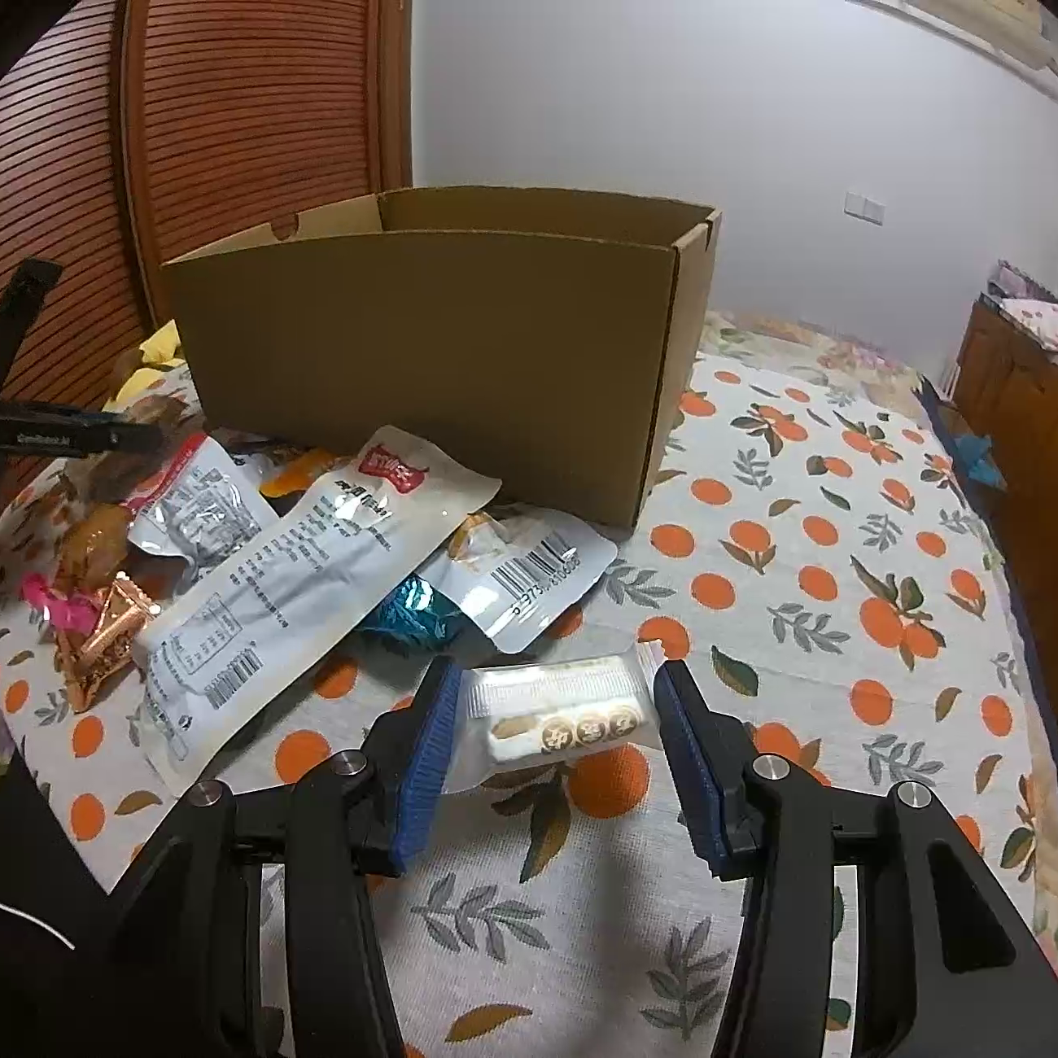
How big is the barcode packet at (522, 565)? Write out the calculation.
True size ≈ 4.7 cm
Edges: (472, 517), (566, 607)
Size in pixels = √((566 - 472)² + (607 - 517)²) = 130 px
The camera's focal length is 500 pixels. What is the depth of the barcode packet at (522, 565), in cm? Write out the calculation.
Depth = focal length × true size / size in pixels = 500 × 4.7 / 130 = 18.1 cm
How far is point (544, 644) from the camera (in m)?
0.181
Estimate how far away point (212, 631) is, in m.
0.147
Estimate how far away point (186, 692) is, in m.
0.134
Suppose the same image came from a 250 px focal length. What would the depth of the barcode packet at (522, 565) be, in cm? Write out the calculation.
Depth = focal length × true size / size in pixels = 250 × 4.7 / 130 = 9.0 cm
